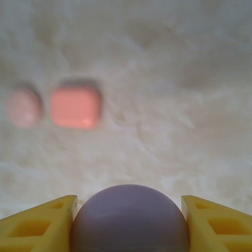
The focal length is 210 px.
I want the one farther from the camera, the salmon-pink case near x=75, y=107 or the point at x=16, y=58.
1) the point at x=16, y=58
2) the salmon-pink case near x=75, y=107
1
Range to the blurred pink blob near x=24, y=107?
1) 513 mm
2) 1069 mm
3) 119 mm
4) 247 mm
4
Quick one: depth of the point at x=72, y=138?
1) 519 mm
2) 1091 mm
3) 247 mm
4) 117 mm
3
distance from camera to the point at x=29, y=206?
1) 281 mm
2) 137 mm
1
Tell me the distance between the camera and the point at x=43, y=32.
1) 251 mm
2) 2108 mm
3) 510 mm
4) 1037 mm
1
Quick one: depth of the point at x=100, y=47?
1) 148 mm
2) 225 mm
2
